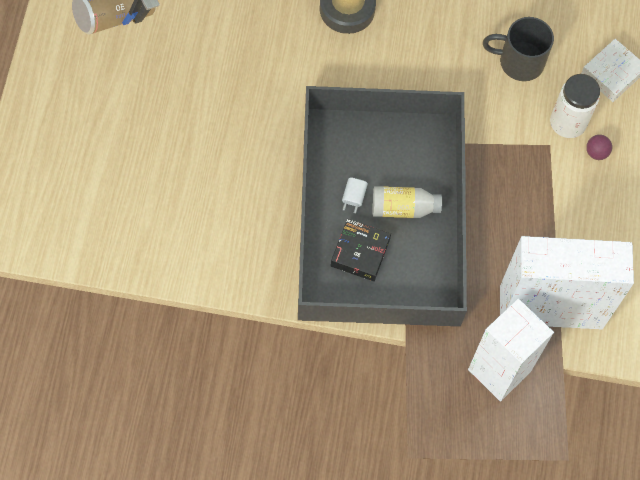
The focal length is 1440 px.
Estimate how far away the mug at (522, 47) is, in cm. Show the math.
Real span ~ 10.5 cm
Edge pixels: (501, 66), (548, 25)
Span in the image = sqrt((548 - 501)**2 + (66 - 25)**2) = 62 px
Depth = focal length * real span / span in the image = 1440 * 10.5 / 62 = 243.9 cm
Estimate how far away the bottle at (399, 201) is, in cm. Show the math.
Real span ~ 11.1 cm
Edge pixels: (373, 201), (441, 203)
Span in the image = sqrt((441 - 373)**2 + (203 - 201)**2) = 68 px
Depth = focal length * real span / span in the image = 1440 * 11.1 / 68 = 235.1 cm
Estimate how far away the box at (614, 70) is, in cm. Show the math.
Real span ~ 7.6 cm
Edge pixels: (598, 54), (629, 85)
Span in the image = sqrt((629 - 598)**2 + (85 - 54)**2) = 44 px
Depth = focal length * real span / span in the image = 1440 * 7.6 / 44 = 248.7 cm
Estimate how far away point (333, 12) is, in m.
2.462
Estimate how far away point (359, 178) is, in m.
2.382
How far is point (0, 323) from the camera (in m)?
2.963
